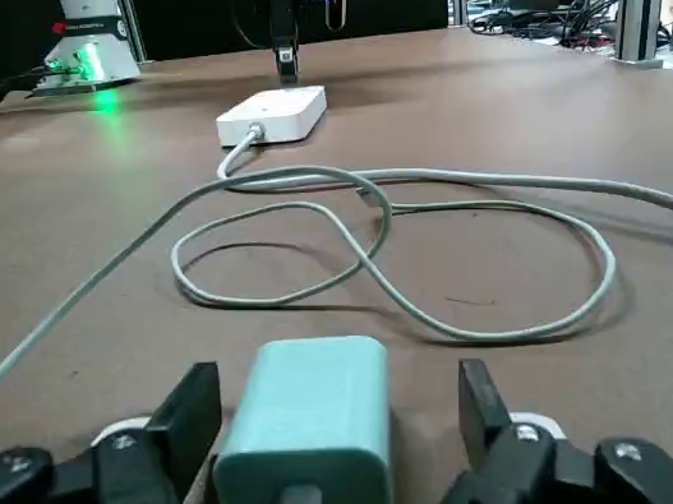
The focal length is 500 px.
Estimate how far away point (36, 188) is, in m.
0.43
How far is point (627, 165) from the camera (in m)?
0.33
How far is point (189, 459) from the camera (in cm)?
12.2
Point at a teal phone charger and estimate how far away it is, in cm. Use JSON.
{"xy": [307, 415], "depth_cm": 12.5}
